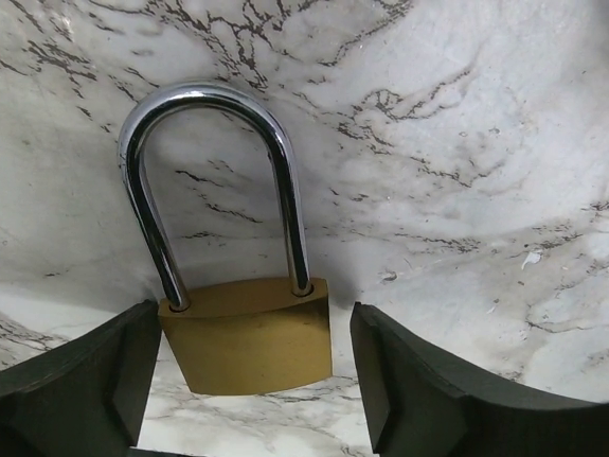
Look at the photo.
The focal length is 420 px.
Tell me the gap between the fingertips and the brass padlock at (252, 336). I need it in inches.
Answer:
~0.5 inches.
